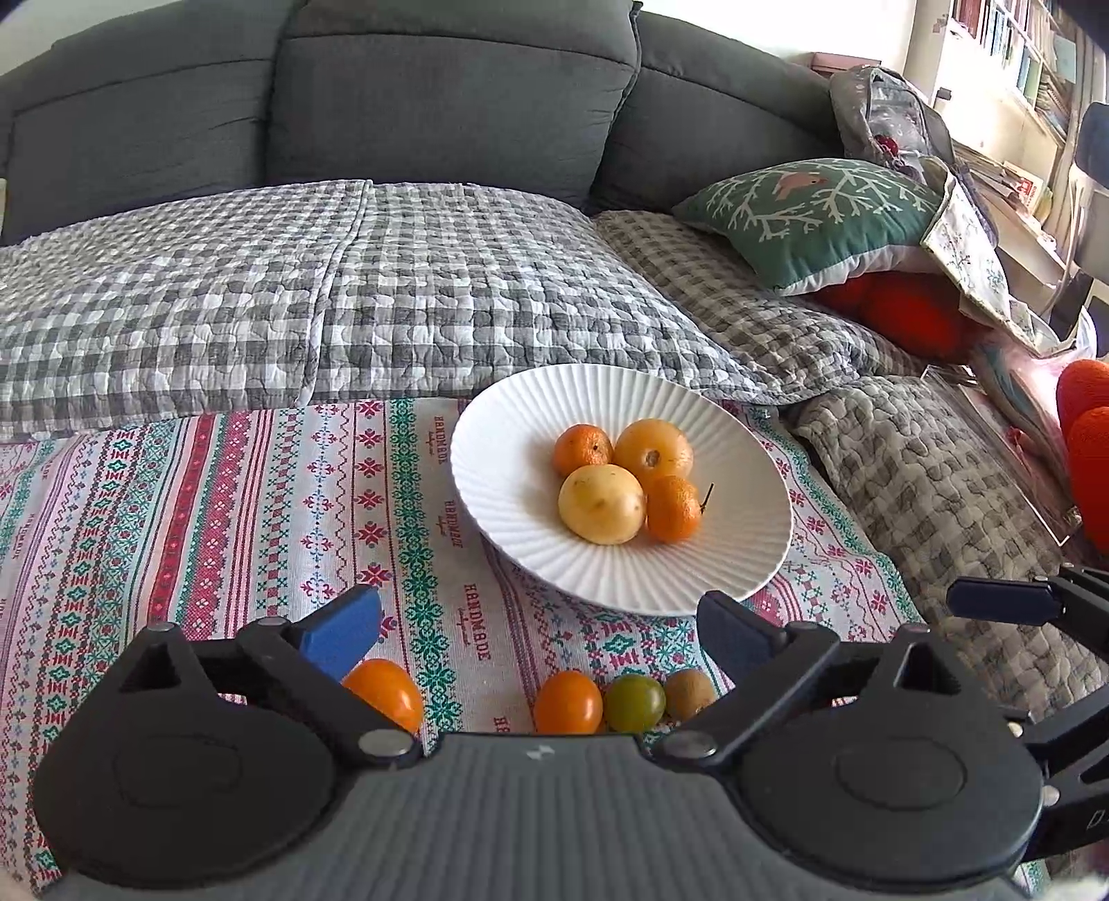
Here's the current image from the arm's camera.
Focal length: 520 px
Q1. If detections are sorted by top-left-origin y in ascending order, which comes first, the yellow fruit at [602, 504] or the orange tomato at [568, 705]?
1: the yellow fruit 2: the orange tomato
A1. 1

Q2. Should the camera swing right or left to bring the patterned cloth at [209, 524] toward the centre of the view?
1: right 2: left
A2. 2

